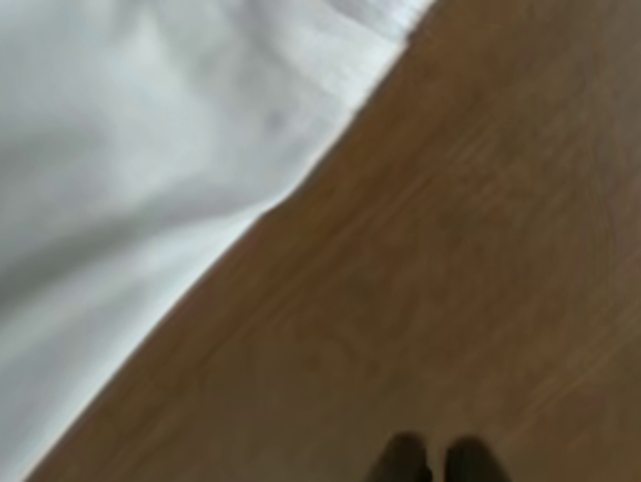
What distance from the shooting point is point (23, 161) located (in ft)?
0.643

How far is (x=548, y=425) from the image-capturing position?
20.7cm

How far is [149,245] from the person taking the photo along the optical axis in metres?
0.200

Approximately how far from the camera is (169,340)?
0.688 ft

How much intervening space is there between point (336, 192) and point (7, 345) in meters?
0.102

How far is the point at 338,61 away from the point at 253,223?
0.048 m

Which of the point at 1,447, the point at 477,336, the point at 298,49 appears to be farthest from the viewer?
the point at 1,447

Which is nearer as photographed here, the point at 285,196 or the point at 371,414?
the point at 285,196

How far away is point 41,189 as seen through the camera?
0.650ft

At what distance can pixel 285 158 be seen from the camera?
0.617ft

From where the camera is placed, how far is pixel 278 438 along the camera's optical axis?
0.218m

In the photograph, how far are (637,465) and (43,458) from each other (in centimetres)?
17.6

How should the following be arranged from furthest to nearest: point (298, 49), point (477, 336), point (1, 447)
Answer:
1. point (1, 447)
2. point (477, 336)
3. point (298, 49)

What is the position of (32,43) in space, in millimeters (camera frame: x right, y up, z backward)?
(-69, 48, -185)

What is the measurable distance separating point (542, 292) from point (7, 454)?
0.531ft

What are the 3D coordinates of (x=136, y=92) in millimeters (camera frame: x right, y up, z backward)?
(-45, 37, -186)

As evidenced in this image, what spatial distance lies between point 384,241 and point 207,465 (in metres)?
0.088

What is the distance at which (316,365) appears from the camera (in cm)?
20.8

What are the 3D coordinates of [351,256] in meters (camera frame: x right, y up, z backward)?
(0.009, -0.004, -0.195)

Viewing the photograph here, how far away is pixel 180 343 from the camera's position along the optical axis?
21.0cm

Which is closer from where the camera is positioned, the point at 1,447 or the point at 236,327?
the point at 236,327

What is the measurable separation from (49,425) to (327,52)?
0.134 metres

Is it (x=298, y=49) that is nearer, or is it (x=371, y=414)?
(x=298, y=49)
